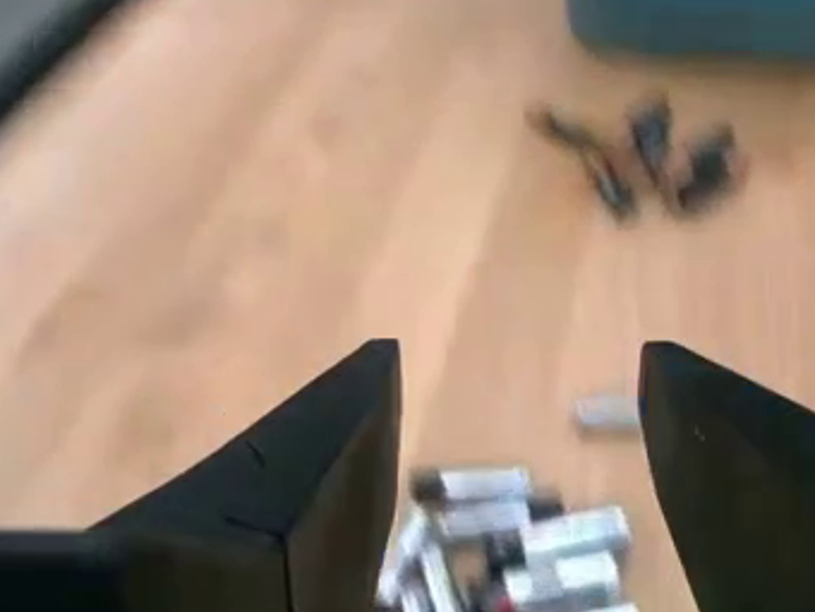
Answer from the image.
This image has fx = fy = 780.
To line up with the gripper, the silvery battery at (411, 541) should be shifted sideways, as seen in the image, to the right.
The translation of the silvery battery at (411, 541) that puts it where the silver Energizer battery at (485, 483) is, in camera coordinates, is 2.6cm to the right, 1.6cm up and 1.3cm forward.
